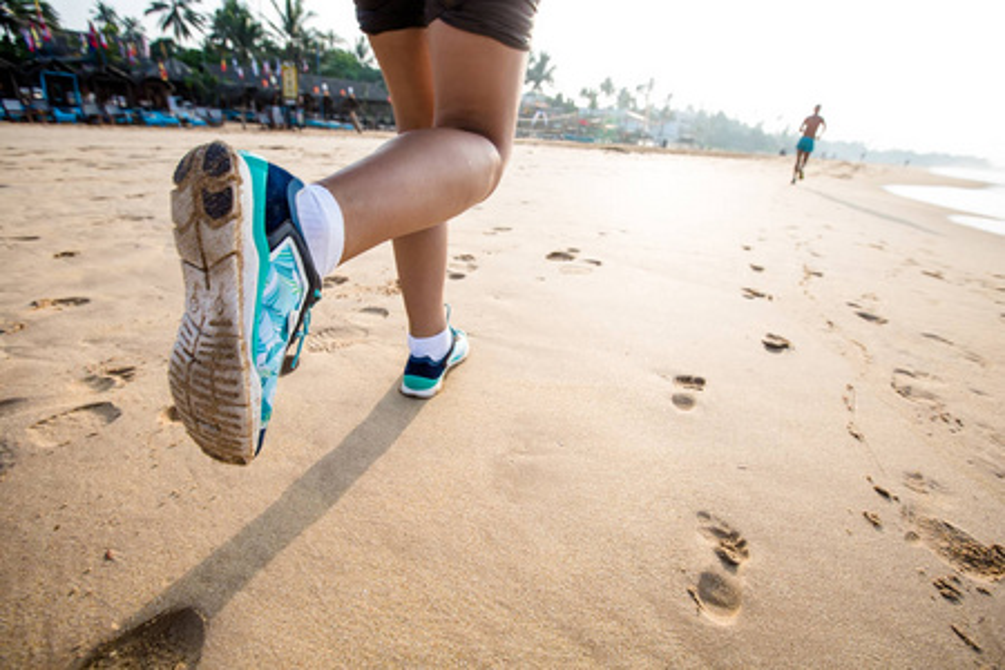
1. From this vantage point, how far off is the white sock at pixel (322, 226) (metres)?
0.449
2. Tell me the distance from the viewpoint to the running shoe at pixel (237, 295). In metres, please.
0.437
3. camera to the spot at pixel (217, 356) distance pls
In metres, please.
0.439
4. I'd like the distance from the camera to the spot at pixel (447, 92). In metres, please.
0.562
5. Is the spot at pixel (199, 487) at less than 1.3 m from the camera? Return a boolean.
True
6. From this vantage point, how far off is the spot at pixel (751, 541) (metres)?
0.555
